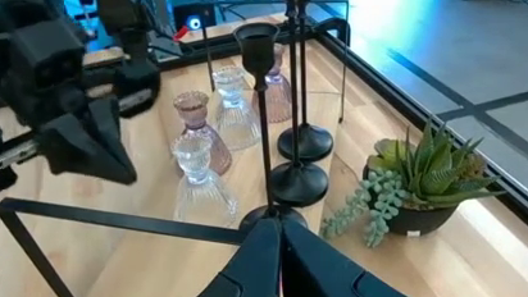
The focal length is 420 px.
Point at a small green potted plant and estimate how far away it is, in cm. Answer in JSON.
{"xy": [423, 178], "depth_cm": 39.2}
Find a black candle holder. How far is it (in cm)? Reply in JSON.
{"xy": [255, 35], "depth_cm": 36.9}
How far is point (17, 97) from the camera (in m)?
0.350
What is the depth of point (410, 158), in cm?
40.9
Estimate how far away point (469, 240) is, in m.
0.439
